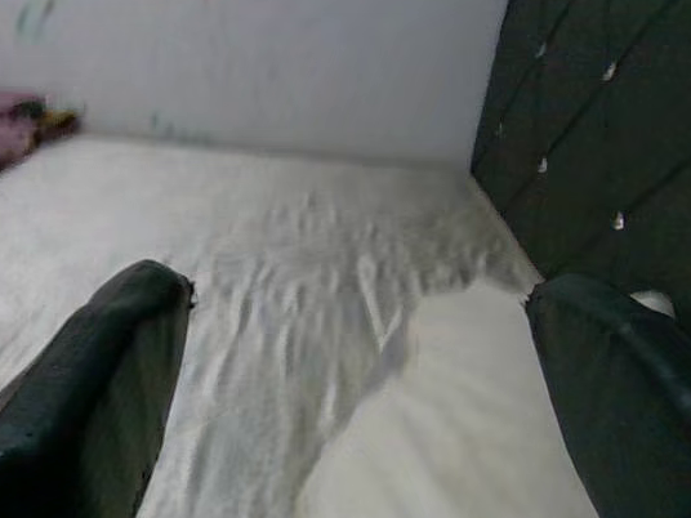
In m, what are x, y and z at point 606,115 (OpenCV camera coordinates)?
(0.388, -0.214, 0.800)

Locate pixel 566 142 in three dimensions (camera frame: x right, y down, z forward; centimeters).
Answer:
(37.5, -19.8, 90.9)

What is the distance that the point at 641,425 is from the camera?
7.2 cm

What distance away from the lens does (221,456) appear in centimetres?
54.6

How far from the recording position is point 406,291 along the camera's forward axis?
87.2 cm

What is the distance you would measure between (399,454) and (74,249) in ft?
2.337

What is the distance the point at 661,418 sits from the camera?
0.222 ft

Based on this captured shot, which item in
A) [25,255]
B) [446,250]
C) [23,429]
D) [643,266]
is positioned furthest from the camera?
[446,250]

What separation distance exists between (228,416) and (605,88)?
71.8 cm

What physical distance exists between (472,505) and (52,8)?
4.756 ft

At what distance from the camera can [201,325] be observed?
0.735 m

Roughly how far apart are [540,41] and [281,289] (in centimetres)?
70.5

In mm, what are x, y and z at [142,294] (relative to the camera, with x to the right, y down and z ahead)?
(-32, 6, 81)

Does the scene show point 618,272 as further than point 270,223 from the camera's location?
No

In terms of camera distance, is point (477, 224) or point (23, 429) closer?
point (23, 429)

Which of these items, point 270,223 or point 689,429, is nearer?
point 689,429

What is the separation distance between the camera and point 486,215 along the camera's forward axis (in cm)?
116.7

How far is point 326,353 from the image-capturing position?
0.716 metres

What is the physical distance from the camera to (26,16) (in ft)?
4.173

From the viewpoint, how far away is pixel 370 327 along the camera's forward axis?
77.8 cm

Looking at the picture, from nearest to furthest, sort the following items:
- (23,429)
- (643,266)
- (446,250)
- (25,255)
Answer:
(23,429)
(643,266)
(25,255)
(446,250)

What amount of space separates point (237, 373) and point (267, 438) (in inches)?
4.46

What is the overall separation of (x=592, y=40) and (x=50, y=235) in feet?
3.171
